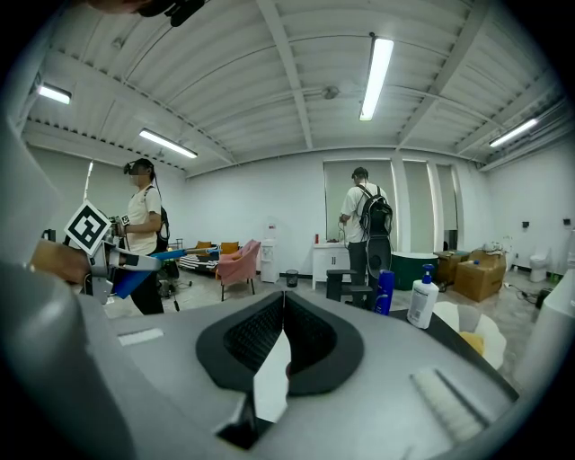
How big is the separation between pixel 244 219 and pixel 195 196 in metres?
1.822

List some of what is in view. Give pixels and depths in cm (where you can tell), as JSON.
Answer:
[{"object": "blue bottle", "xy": [384, 292], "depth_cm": 32.8}, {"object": "white pump bottle", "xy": [420, 304]}, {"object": "dark worktop", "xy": [453, 346]}]

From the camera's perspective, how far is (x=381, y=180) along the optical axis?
2.411m

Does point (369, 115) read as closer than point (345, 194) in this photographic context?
Yes

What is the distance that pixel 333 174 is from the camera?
263.1 cm

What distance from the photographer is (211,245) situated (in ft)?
10.238

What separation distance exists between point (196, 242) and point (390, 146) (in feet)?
16.798

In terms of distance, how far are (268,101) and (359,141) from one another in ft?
6.021

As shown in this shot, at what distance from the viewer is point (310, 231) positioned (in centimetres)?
264.2

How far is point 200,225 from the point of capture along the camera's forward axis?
3.311 m

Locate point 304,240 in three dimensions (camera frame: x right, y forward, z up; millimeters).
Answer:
(358, 2659, -273)

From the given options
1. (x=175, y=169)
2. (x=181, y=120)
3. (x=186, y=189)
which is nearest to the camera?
(x=181, y=120)

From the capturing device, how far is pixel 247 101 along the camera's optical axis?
144.6cm

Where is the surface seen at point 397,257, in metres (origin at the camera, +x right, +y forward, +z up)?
(1.737, 1.746, -0.482)

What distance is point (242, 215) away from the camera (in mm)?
3013

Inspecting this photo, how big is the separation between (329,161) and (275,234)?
190.2 centimetres

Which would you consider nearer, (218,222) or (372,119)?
(372,119)

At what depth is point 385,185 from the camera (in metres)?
2.389
